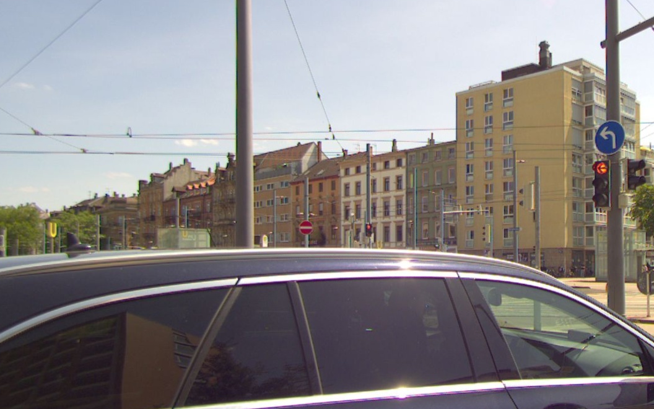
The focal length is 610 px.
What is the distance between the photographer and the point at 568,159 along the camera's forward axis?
66.6m

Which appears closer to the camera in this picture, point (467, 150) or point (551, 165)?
point (551, 165)

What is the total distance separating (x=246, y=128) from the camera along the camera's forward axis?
966 centimetres

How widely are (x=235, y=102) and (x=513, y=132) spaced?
216ft

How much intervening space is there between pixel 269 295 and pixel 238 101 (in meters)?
7.94

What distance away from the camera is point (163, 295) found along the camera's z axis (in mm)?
1903

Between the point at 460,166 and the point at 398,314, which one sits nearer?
the point at 398,314

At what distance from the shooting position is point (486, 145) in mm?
74618

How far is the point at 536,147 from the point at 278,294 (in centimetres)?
7076

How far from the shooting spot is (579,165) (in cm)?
6842

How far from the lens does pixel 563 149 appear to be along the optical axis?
66.2 meters

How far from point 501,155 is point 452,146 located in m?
7.70

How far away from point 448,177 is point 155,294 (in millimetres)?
78694

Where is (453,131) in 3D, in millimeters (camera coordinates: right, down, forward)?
(16327, -9082, 78045)

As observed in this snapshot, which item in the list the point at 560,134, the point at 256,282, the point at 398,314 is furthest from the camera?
the point at 560,134

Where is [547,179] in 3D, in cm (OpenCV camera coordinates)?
(2491, -286, 6667)

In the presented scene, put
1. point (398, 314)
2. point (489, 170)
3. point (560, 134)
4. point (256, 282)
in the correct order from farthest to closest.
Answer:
point (489, 170) > point (560, 134) > point (398, 314) > point (256, 282)

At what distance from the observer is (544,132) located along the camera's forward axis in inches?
2649

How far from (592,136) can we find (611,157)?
67110mm

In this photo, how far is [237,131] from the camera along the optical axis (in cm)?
956

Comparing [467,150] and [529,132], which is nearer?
[529,132]

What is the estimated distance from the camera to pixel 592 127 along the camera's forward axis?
1068cm

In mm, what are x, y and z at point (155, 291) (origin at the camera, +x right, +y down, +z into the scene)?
(-491, 247, 1858)
